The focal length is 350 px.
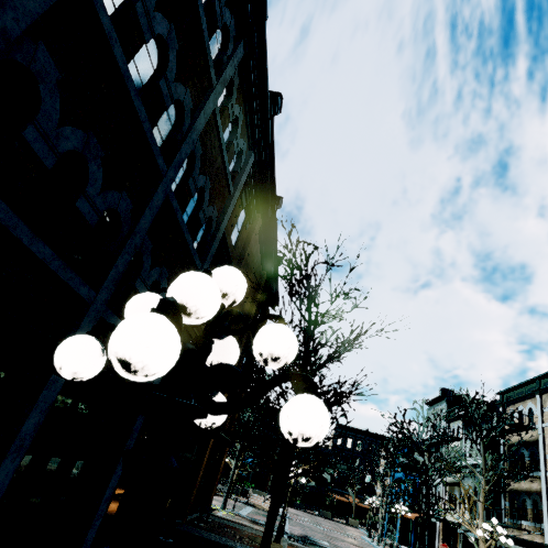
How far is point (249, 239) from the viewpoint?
622 inches

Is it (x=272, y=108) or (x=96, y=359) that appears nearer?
(x=96, y=359)

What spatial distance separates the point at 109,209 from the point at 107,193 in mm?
383

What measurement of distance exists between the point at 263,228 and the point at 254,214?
267 centimetres

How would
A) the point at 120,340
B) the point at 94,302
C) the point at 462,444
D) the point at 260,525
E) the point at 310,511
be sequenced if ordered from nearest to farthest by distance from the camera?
the point at 120,340
the point at 94,302
the point at 260,525
the point at 462,444
the point at 310,511

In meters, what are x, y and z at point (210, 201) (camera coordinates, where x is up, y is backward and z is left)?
(1.73, -8.78, 1.56)

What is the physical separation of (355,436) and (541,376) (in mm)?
42049

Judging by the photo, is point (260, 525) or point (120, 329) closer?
point (120, 329)

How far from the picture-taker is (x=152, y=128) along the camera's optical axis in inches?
224

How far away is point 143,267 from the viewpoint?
6.29 m

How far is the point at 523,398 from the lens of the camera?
21.5 meters

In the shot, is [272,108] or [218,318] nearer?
[218,318]

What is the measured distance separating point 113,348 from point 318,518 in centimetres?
4875

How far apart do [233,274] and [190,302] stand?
0.54m

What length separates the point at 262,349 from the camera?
182 centimetres

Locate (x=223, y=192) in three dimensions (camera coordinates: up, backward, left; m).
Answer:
(2.14, -9.54, 1.34)

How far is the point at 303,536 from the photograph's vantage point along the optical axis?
72.0 feet

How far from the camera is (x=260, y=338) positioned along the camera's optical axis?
6.07ft

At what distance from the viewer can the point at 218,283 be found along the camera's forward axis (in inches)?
79.0

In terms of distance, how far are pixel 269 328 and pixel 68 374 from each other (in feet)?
3.51

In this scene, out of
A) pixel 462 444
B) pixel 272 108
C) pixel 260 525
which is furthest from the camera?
pixel 462 444

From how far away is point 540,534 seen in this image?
16815mm

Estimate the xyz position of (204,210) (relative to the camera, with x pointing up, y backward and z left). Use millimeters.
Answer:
(1452, -8379, 1644)
